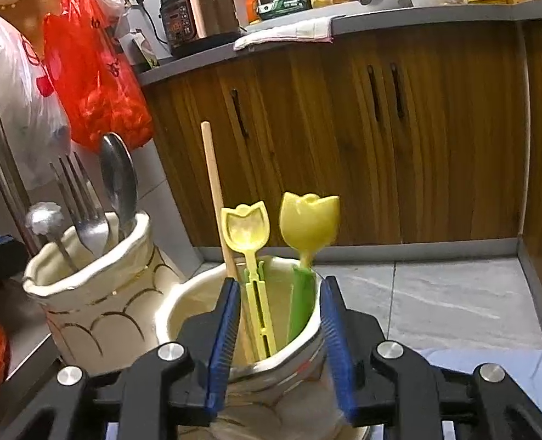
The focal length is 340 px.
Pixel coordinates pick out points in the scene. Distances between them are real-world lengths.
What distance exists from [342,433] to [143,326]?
12.6 cm

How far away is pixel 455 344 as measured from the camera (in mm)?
743

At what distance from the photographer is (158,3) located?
1.11 meters

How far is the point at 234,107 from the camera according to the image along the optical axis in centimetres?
97.7

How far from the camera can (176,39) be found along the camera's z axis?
99.4cm

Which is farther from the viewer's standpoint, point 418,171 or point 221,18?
point 221,18

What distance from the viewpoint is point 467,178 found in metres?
0.84

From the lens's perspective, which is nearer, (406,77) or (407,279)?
(406,77)

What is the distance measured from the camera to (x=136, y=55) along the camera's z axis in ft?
3.25

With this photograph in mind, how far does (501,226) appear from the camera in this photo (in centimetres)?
87.4

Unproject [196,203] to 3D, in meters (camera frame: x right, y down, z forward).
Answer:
(-0.276, -0.062, 1.224)

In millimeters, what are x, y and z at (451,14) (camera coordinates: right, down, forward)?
(442, -499, 625)

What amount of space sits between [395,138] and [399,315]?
50.1cm

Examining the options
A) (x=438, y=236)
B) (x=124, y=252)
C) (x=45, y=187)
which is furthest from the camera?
(x=438, y=236)

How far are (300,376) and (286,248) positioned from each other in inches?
42.20

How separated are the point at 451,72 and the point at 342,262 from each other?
0.71m

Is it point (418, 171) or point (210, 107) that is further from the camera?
point (210, 107)

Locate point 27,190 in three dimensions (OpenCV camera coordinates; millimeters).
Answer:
(-564, -62, 633)

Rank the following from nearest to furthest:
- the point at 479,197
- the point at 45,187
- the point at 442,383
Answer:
the point at 442,383 → the point at 45,187 → the point at 479,197

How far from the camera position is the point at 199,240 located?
4.356ft

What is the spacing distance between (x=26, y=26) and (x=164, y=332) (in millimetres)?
944

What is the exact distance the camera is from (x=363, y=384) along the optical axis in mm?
72

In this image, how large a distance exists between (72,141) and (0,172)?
1.522 feet
